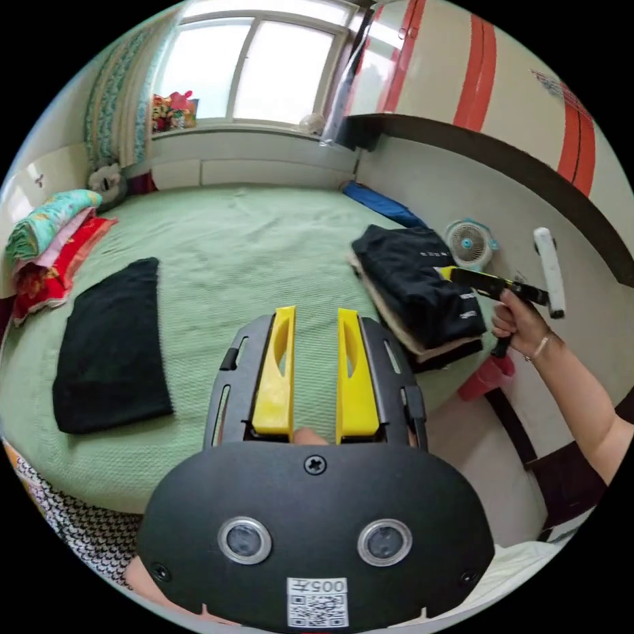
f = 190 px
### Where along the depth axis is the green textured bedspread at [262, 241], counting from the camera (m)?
0.677 m

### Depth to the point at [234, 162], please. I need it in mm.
1218 mm

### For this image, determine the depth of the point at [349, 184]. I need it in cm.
158.8 cm

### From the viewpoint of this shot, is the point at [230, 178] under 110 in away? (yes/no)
Yes

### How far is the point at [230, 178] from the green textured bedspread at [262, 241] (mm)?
1211 mm

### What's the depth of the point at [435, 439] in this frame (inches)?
32.7 in

